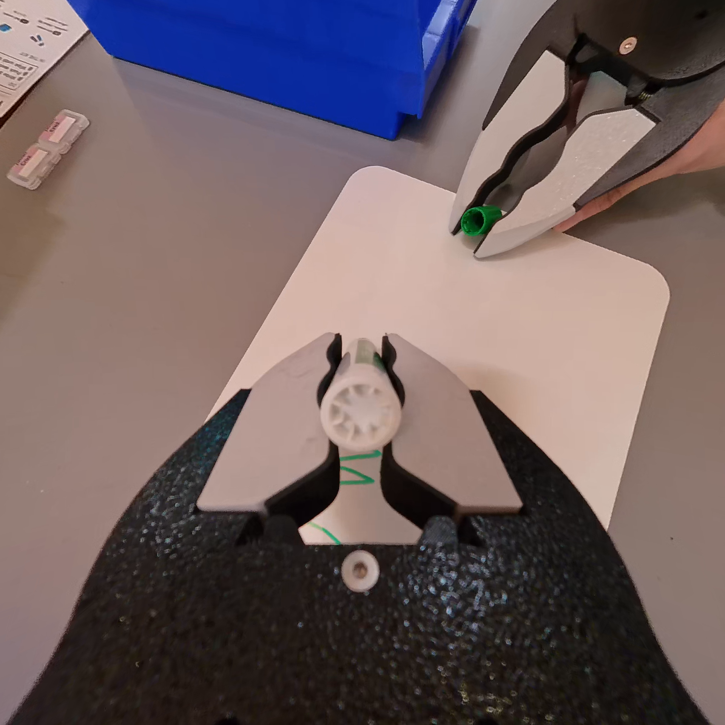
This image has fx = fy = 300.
[request] How far does the glossy round-cornered whiteboard located at x=510, y=353 lie from the point of view of this shot?
[reply] It's roughly 192 mm from the lens.
[request] Of the spot at pixel x=196, y=13 and the white-and-green dry-erase marker located at x=360, y=408, which sits deeper in the scene?
[reply] It would be the spot at pixel x=196, y=13.
[request] Of the spot at pixel x=562, y=710 and the green cap located at x=476, y=221, which sits deeper in the scene?
[reply] The green cap located at x=476, y=221 lies farther out.
[request] Depth to the spot at pixel x=404, y=630, please.
[reply] The spot at pixel x=404, y=630 sits about 43 mm away.
[request] Is the spot at pixel x=685, y=218 set back farther from the camera than the spot at pixel x=40, y=441?
[reply] Yes.
